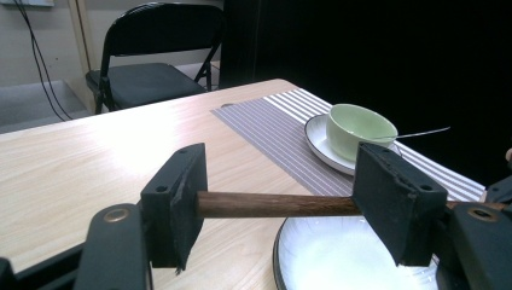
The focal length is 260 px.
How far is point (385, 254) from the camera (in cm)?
31.0
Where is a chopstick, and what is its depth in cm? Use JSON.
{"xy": [272, 203], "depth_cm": 9.1}
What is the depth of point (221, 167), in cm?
40.3
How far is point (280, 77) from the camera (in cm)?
157.7
